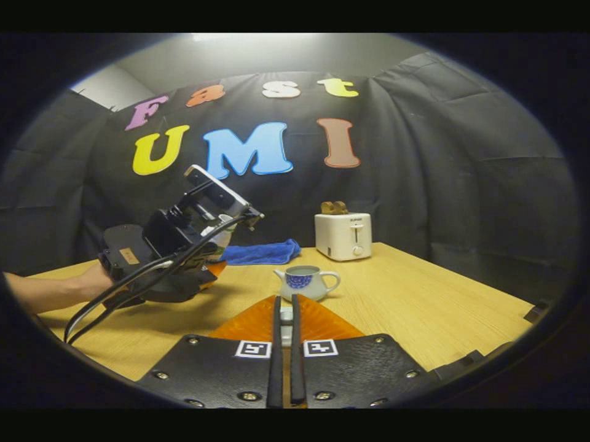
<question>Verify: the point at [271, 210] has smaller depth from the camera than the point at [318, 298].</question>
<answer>Nope</answer>
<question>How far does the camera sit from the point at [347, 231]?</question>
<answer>49.3 centimeters</answer>
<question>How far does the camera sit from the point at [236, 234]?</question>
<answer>67.9 centimeters</answer>
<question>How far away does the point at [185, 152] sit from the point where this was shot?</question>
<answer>63.7 centimeters</answer>
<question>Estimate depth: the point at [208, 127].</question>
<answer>64.1 centimeters</answer>
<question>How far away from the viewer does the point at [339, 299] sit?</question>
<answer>28.9 centimeters</answer>
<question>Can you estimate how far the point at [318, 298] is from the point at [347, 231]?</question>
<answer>26.4 centimeters</answer>
